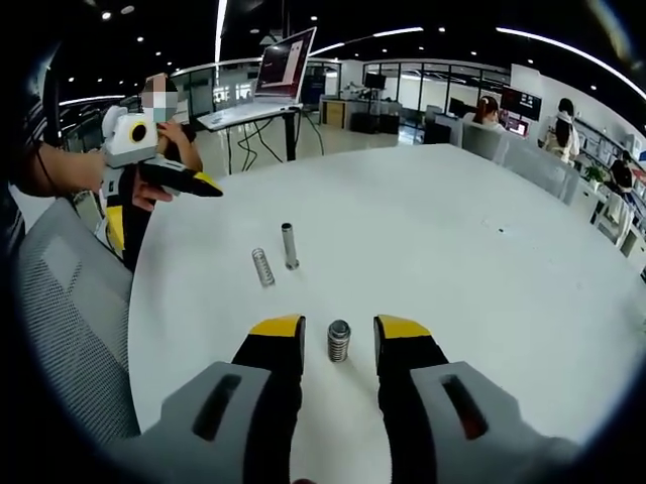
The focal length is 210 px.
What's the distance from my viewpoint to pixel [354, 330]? Approximately 18.9 centimetres
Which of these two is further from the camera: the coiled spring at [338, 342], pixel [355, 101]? Pixel [355, 101]
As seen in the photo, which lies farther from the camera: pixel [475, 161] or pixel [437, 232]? Pixel [475, 161]
